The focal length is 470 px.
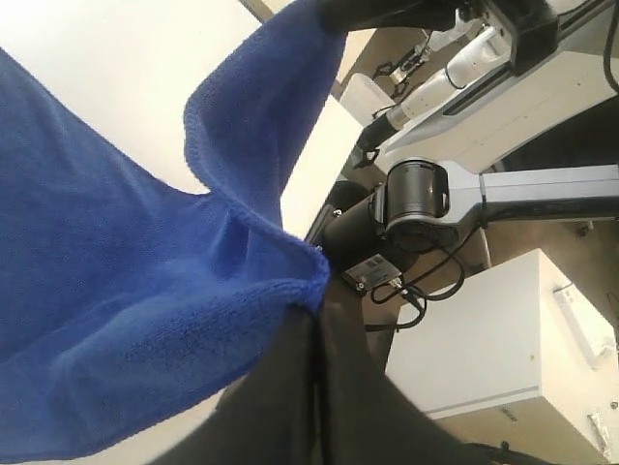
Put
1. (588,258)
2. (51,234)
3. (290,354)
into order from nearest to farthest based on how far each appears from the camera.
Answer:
(290,354)
(51,234)
(588,258)

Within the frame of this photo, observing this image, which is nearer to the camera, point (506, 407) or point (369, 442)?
point (369, 442)

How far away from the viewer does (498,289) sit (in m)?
1.48

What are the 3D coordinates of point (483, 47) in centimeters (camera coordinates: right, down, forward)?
(46.0, -42.7, 126.0)

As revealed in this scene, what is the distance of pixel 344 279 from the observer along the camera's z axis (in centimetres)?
58.2

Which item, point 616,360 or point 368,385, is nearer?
point 368,385

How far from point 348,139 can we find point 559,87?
0.91 metres

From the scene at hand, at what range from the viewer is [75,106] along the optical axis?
18.55 inches

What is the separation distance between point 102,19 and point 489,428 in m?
1.23

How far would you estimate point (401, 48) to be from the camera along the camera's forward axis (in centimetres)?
211.6

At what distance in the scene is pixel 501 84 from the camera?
55.00 inches

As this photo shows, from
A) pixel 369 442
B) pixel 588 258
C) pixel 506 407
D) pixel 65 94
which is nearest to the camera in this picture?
pixel 369 442

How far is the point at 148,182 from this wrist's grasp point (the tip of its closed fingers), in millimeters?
390

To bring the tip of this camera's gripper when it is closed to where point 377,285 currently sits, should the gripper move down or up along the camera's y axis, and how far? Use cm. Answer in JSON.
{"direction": "down", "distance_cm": 5.8}

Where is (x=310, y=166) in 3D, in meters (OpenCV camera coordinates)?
(0.004, -0.062, 0.653)

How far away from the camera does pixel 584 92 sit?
4.376 feet

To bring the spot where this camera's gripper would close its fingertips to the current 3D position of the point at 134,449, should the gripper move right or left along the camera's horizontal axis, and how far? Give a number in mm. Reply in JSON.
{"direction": "left", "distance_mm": 131}

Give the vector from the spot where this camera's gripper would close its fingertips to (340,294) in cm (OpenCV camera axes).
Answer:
(3.8, 6.8, 45.2)

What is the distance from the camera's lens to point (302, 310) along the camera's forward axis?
0.11 m

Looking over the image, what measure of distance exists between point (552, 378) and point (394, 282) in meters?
0.81

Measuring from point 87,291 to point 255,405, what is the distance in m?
0.35

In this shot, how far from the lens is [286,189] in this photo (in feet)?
1.98

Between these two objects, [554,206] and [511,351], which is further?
[511,351]

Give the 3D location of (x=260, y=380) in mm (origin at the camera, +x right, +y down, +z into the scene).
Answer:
(-8, 29, 81)

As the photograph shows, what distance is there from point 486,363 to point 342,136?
0.86 metres

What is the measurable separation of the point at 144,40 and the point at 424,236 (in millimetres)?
399

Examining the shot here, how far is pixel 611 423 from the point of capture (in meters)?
1.21
